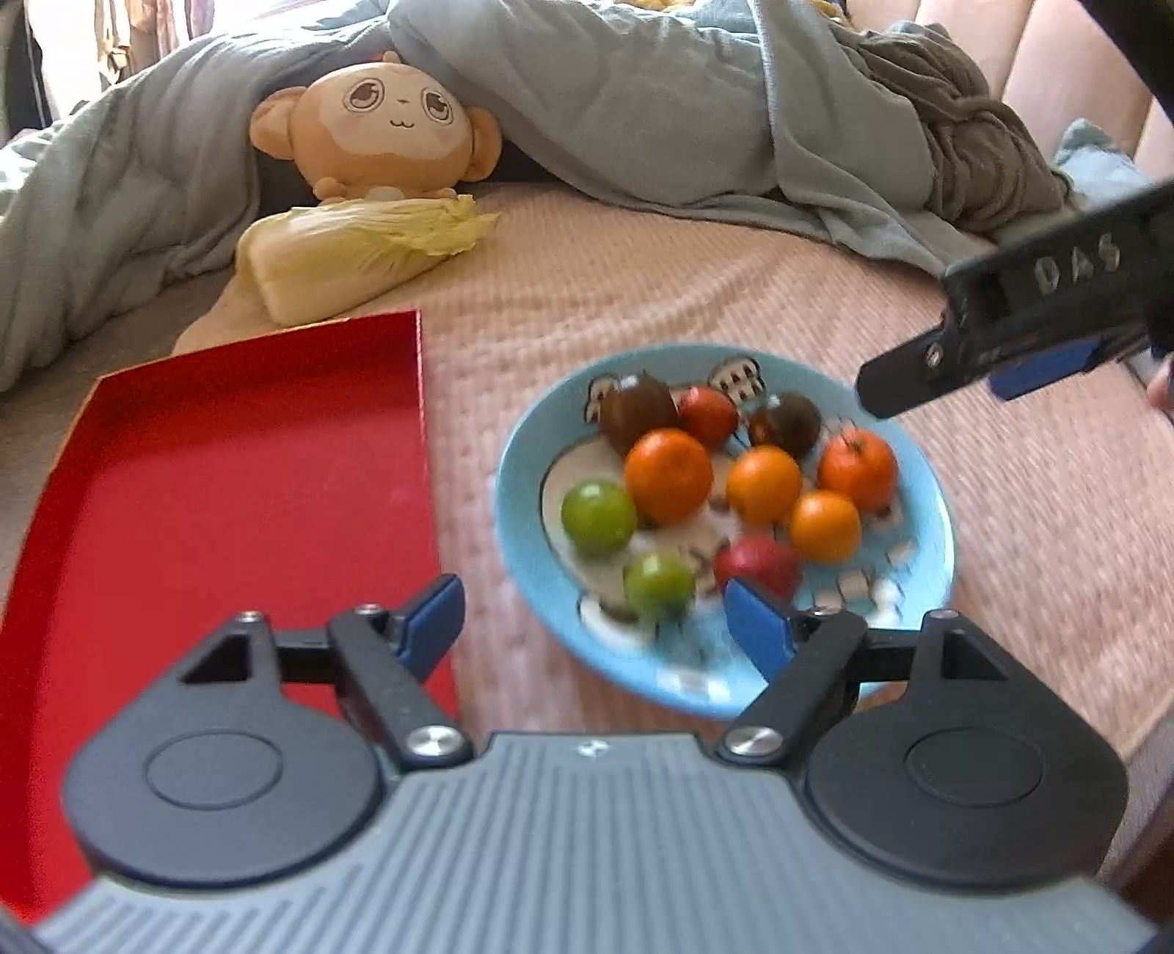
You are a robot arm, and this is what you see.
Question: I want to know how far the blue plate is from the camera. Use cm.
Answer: ~19.0 cm

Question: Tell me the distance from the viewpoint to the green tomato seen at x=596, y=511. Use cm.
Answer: ~21.9 cm

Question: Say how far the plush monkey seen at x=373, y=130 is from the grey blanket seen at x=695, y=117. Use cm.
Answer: ~29.3 cm

